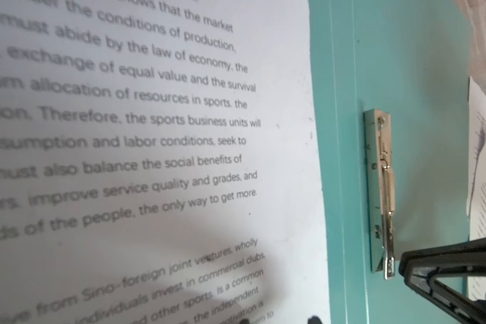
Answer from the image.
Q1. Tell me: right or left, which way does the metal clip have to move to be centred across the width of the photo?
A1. left

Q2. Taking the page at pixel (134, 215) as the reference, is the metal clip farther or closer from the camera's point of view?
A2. farther

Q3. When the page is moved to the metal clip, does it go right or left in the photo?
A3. right

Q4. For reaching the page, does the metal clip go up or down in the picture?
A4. down

